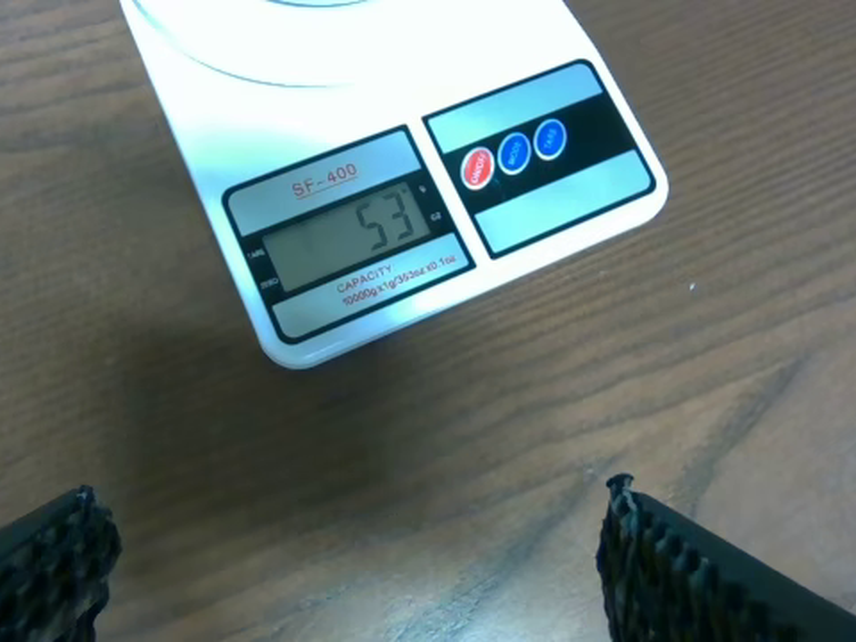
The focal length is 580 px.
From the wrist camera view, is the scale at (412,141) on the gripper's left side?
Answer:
No.
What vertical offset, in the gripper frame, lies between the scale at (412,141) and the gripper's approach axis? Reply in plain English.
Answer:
Just 4.0 centimeters up.
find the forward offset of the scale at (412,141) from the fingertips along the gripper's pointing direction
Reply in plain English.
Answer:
Around 13.4 centimeters forward.
